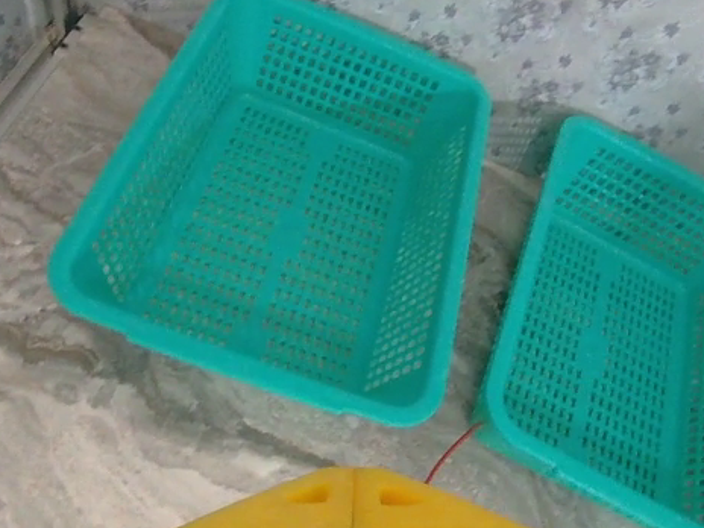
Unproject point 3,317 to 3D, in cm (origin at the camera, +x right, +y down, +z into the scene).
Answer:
(-25.8, 4.0, 43.3)

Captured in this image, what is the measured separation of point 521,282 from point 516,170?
0.251 metres

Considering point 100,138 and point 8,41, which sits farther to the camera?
point 8,41

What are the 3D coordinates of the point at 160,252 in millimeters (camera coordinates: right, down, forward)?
(-158, -9, 489)

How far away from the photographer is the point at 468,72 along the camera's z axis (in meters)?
0.584

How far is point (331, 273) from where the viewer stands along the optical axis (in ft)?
1.739

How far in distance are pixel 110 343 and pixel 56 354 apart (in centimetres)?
3.7

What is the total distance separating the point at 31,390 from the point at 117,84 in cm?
30.5

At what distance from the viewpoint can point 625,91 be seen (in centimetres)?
56.3

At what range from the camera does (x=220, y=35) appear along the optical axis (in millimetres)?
516

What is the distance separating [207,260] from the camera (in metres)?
0.501

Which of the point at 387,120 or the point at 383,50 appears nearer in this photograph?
the point at 383,50

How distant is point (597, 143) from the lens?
58.7 cm

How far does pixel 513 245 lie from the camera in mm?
618

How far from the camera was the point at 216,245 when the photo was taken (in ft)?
1.677

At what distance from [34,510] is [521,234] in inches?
19.57

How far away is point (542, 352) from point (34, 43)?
0.593 m

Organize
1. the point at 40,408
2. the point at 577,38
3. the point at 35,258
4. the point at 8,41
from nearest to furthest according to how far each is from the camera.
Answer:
the point at 40,408 → the point at 35,258 → the point at 577,38 → the point at 8,41

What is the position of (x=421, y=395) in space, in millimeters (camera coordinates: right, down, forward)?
(45, 86, 390)

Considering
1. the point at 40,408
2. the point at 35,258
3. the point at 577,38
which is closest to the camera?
the point at 40,408

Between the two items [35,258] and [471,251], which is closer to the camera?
[35,258]

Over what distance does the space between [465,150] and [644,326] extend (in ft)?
0.895

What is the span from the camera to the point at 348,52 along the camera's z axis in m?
0.560
